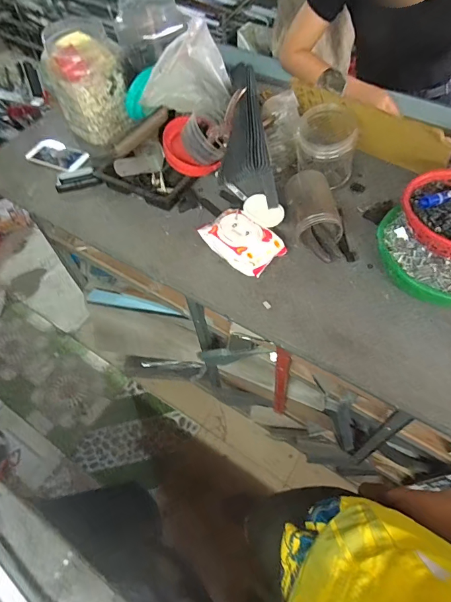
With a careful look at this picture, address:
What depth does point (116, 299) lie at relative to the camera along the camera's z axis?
129.7 centimetres

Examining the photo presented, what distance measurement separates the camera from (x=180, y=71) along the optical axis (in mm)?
773

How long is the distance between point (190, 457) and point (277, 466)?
35.9cm

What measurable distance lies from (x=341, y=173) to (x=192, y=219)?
0.33m

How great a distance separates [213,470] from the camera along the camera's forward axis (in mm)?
1511

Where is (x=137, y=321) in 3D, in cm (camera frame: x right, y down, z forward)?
(-31.3, 7.2, 131.0)

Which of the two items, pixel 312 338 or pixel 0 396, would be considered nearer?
pixel 312 338

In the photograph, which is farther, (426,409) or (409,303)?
(409,303)

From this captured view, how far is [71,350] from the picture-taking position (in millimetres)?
1804

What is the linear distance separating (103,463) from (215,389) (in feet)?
1.95

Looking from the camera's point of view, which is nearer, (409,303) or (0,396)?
(409,303)

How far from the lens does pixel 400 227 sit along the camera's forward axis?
66.7cm

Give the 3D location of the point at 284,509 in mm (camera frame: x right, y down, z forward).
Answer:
(226, 793, 1407)

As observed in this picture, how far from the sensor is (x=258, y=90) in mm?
997

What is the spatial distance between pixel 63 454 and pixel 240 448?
0.73m

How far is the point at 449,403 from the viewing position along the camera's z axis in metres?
0.58

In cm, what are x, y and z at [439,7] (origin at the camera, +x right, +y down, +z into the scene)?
(51.6, -70.7, 89.0)

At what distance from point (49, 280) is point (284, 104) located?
164.1 cm

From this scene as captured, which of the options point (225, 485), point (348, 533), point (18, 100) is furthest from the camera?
point (18, 100)

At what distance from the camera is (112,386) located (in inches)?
66.92

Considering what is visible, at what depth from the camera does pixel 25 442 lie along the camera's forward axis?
1545 mm

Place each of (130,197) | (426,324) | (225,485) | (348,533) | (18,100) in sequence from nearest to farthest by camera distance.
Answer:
(348,533) → (426,324) → (130,197) → (225,485) → (18,100)

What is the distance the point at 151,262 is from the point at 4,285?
1657mm
